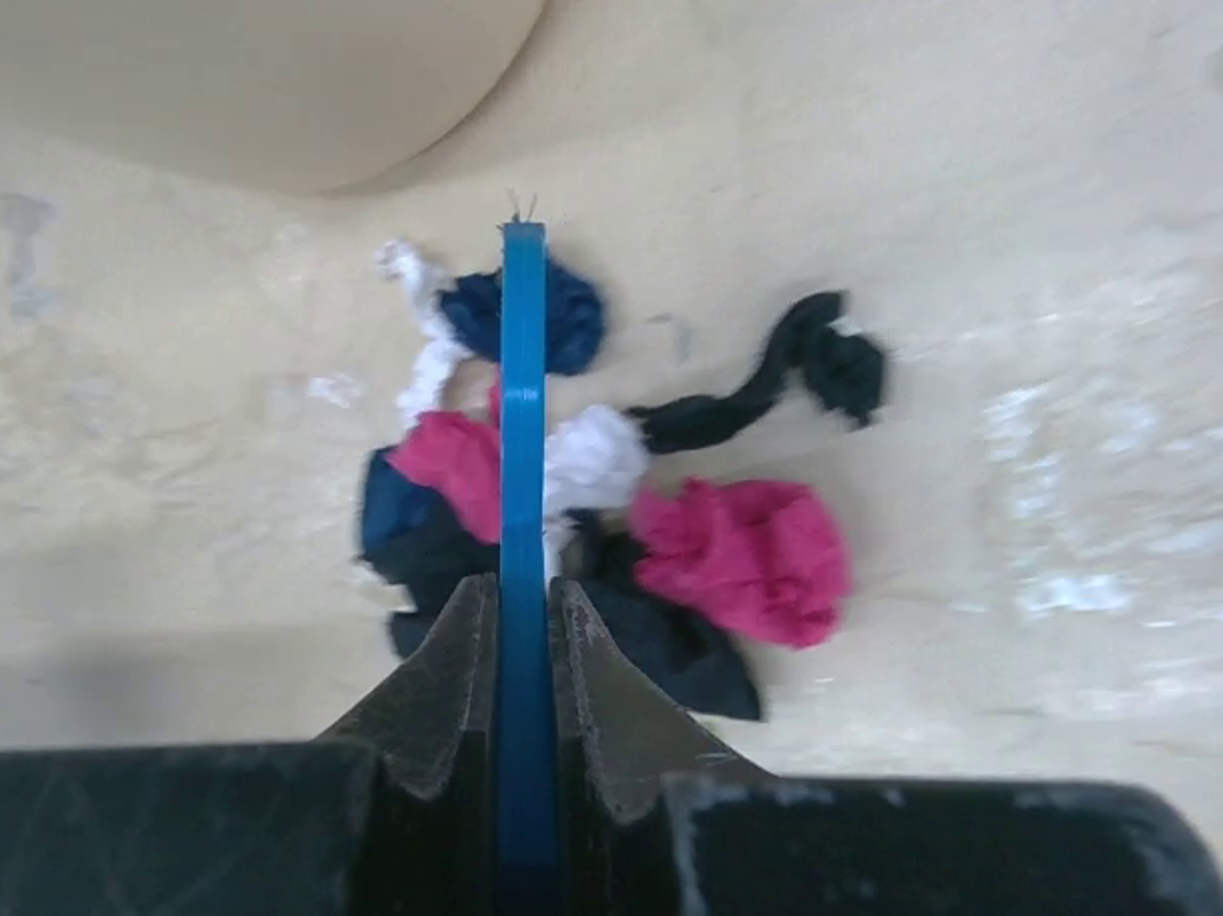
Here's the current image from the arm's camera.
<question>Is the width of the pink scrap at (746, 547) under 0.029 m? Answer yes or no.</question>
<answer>no</answer>
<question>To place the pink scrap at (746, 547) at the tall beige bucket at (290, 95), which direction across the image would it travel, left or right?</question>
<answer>left</answer>
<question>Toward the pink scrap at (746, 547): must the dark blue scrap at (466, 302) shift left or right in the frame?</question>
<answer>right</answer>
